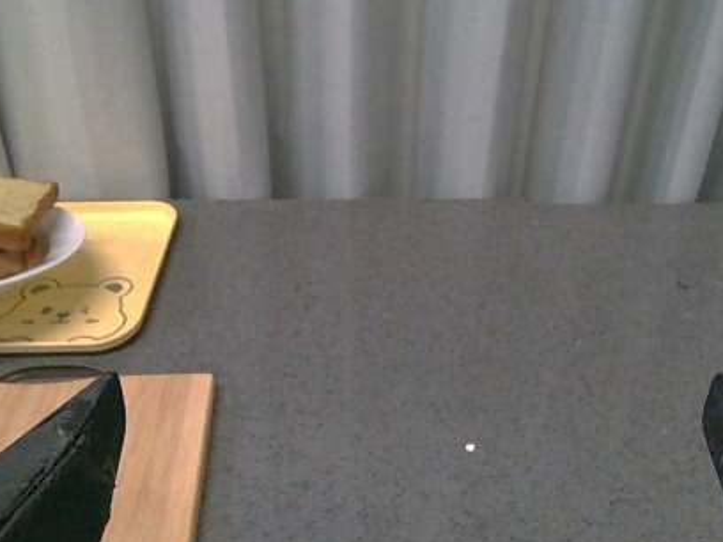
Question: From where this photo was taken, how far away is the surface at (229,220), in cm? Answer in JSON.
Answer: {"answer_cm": 72.3}

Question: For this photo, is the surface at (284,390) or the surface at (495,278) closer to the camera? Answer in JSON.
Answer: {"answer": "surface at (284,390)"}

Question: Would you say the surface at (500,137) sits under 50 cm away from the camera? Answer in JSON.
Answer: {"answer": false}

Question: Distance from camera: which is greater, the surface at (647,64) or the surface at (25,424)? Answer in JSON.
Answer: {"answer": "surface at (647,64)"}

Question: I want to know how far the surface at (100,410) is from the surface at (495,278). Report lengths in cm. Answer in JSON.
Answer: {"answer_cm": 56.2}

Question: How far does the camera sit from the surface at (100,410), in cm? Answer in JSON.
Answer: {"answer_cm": 9.1}

